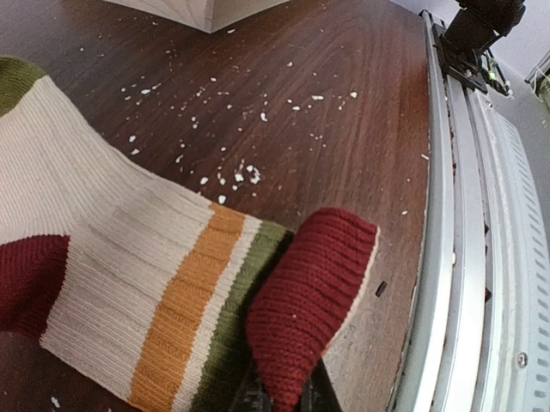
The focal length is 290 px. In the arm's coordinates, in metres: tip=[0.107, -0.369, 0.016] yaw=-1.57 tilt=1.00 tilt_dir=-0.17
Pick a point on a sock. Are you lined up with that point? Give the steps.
Sock: at (132, 276)
Spot straight below the gripper: (285, 361)
Gap right in the image ≈ -0.059 m
Gap up in the image ≈ 0.027 m
Image right, in the arm's axes = (cos(yaw), sin(yaw)) = (cos(-1.57), sin(-1.57)) = (0.001, -1.000)
Image up, in the arm's axes = (-sin(yaw), cos(yaw)) = (1.000, 0.001)
Move = gap right × image right + gap up × image up = -0.059 × (0.001, -1.000) + 0.027 × (1.000, 0.001) = (0.027, 0.059) m
Goal = tip + move = (0.107, -0.369) + (0.027, 0.059) = (0.134, -0.310) m
Length of the move = √(0.027² + 0.059²) = 0.065 m
Lined up (within 0.02 m)? 0.065 ≥ 0.02, so no
